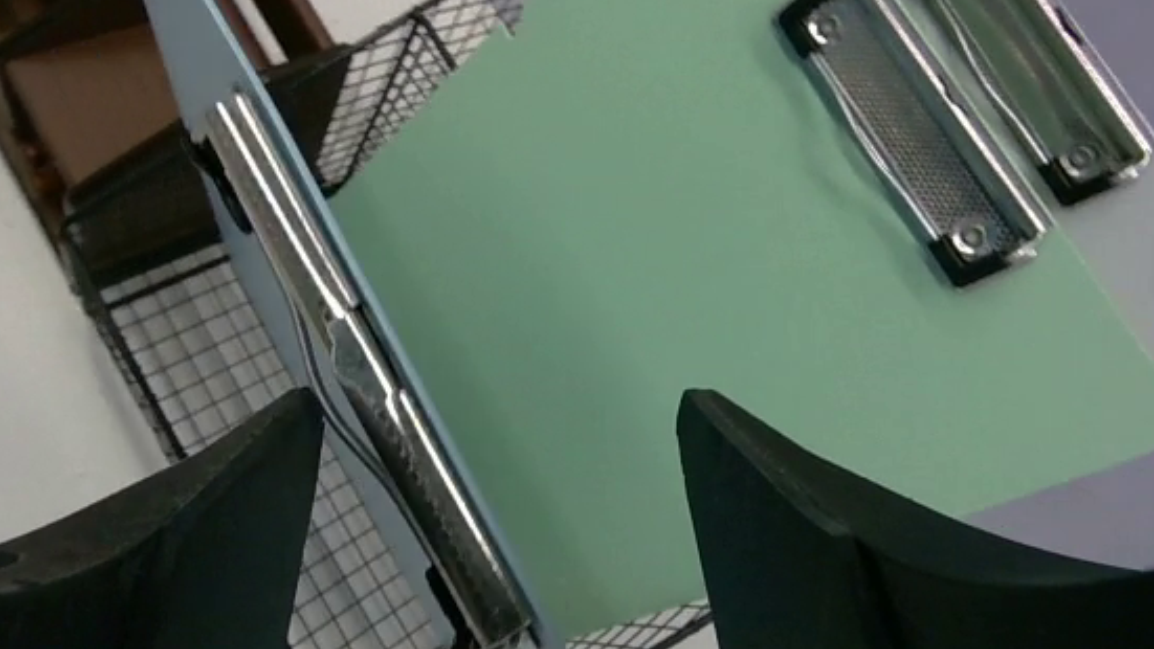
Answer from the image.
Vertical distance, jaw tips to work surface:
12.2 in.
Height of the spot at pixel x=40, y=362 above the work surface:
0.0 in.
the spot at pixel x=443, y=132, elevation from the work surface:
7.2 in.
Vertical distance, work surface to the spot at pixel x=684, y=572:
6.7 in.
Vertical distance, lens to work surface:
17.6 in.
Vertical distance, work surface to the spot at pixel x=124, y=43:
3.4 in.
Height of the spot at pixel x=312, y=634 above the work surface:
0.0 in.
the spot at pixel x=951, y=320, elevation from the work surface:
11.2 in.
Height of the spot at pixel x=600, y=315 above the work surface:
7.8 in.
